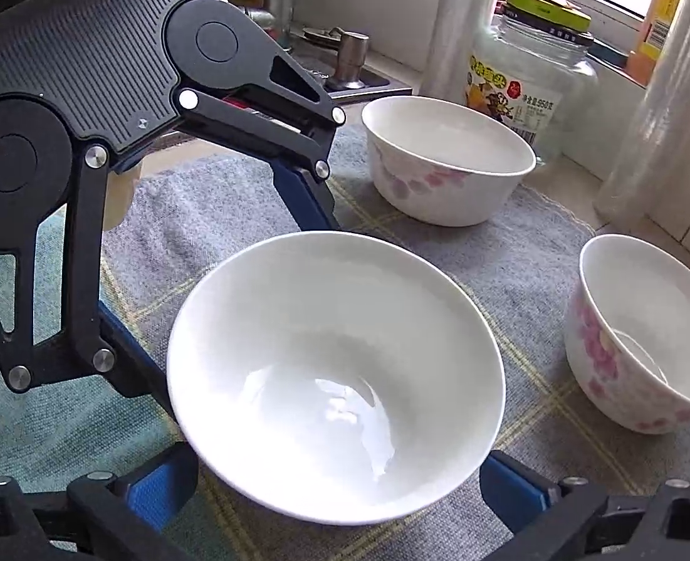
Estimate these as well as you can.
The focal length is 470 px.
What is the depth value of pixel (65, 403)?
About 17.3 centimeters.
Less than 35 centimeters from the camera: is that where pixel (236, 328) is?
yes
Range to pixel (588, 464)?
Looks like 18.2 centimeters.
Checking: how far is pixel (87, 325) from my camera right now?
12.3 centimeters.
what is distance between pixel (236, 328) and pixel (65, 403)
roughly 9.4 centimeters
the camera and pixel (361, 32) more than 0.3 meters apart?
yes
